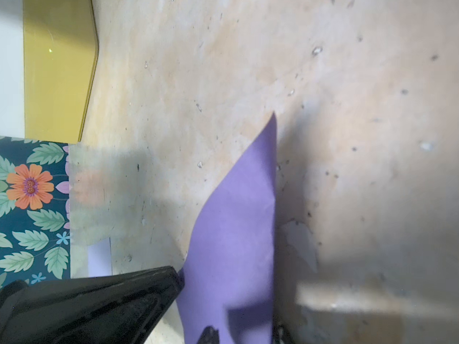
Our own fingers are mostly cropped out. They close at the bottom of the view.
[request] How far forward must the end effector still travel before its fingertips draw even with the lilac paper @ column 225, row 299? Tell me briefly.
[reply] Still 1.9 centimeters.
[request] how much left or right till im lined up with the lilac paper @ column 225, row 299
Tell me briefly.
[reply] Best guess: 0.6 centimeters left.
